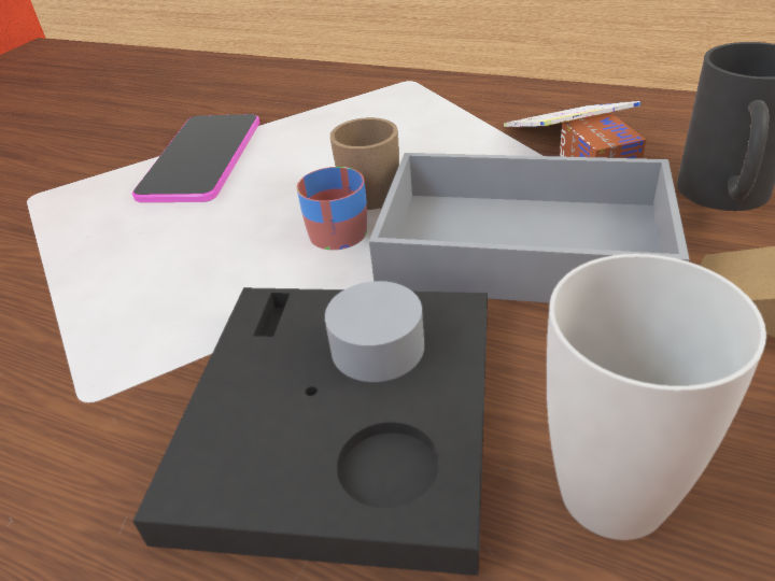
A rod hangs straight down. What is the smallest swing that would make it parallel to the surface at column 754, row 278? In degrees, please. Roughly 62 degrees.
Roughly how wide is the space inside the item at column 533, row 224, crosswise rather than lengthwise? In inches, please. Roughly 4.3 inches.
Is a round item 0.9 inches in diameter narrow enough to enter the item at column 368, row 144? Yes.
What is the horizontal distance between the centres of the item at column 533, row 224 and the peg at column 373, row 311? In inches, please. Roughly 6.1 inches.
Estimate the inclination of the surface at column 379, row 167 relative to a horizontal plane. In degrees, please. Roughly 87 degrees.
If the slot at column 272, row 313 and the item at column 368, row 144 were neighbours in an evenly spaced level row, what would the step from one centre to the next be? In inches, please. Roughly 6.9 inches.
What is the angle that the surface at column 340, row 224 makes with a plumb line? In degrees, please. Roughly 3 degrees.
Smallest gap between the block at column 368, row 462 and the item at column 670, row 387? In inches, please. Roughly 1.3 inches.
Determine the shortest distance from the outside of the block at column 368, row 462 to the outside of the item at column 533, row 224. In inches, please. Roughly 0.8 inches.
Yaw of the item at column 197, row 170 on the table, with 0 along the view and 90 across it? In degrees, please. Roughly 10 degrees.
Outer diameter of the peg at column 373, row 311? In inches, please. Roughly 2.1 inches.
